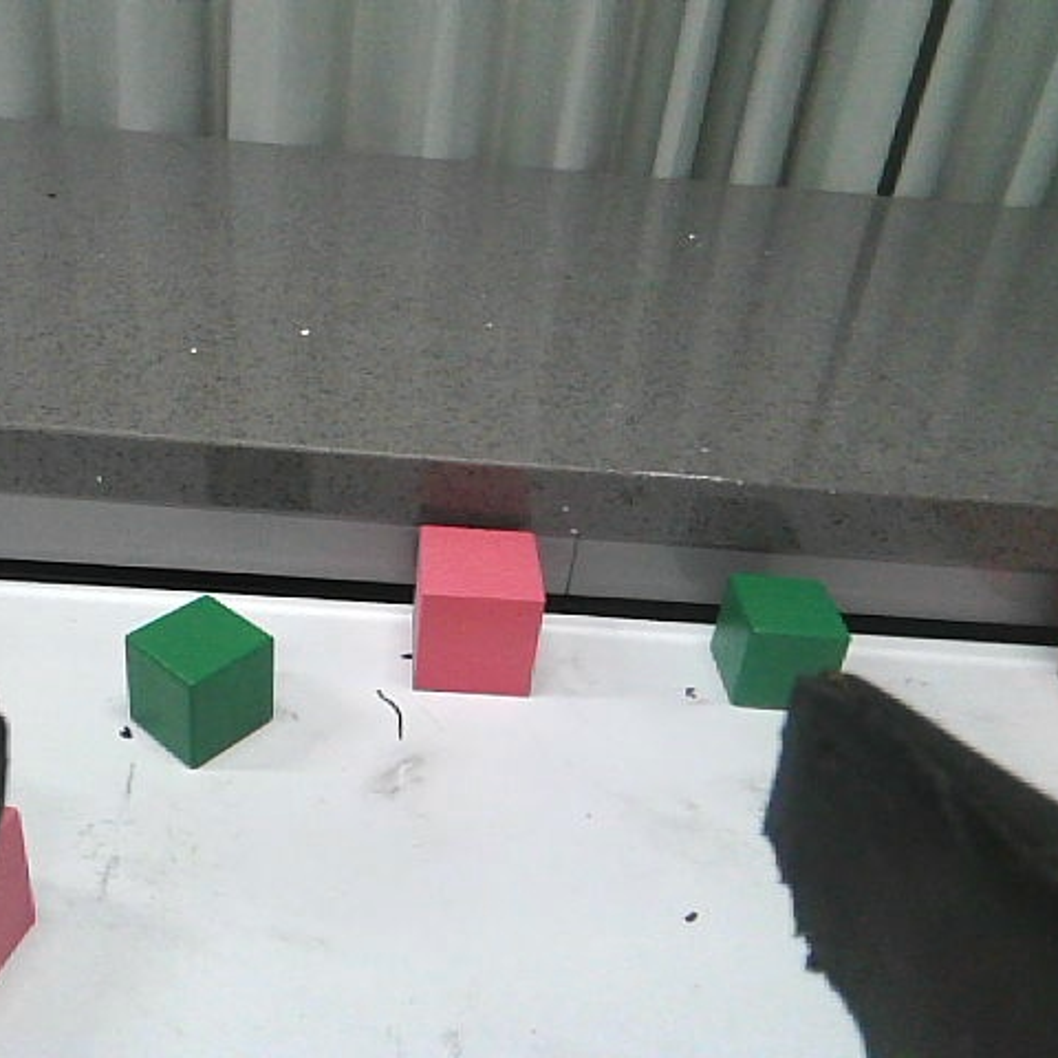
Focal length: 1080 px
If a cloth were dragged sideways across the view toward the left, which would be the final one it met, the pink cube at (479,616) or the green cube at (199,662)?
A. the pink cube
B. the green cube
B.
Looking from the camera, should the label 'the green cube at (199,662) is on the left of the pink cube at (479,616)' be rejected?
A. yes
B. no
B.
